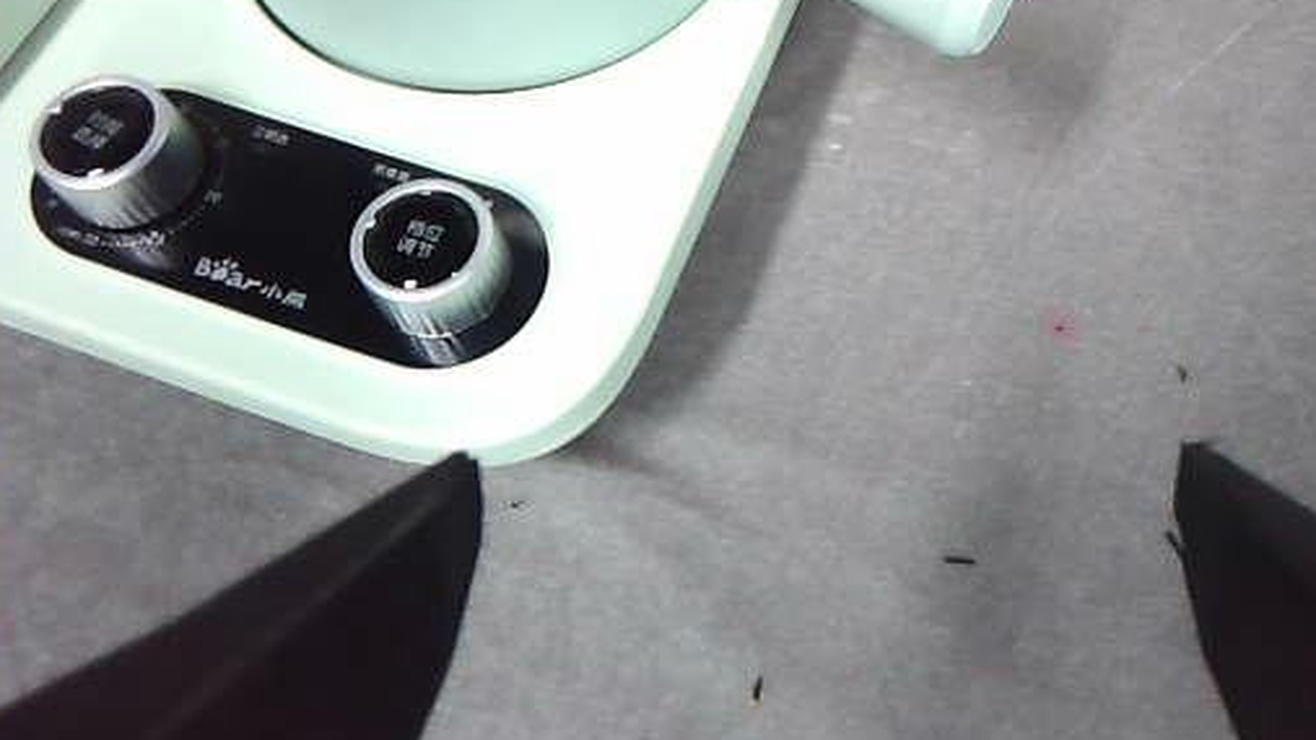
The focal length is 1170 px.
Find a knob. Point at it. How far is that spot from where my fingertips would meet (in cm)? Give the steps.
Where the fingertips would meet: pixel (834, 487), depth ≈ 12.3 cm
Knob: pixel (115, 151), depth ≈ 28.1 cm
Forward = object depth - fingertip depth = 28.1 - 12.3 = 15.8 cm
Right of the fingertips ≈ -17.0 cm
Down from the fingertips ≈ -4.3 cm
Total distance = √(forward² + right² + down²) = √(15.8² + (-17.0)² + (-4.3)²) = 23.6 cm
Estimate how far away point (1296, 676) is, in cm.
9.5
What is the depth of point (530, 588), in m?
0.310
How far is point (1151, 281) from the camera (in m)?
0.359
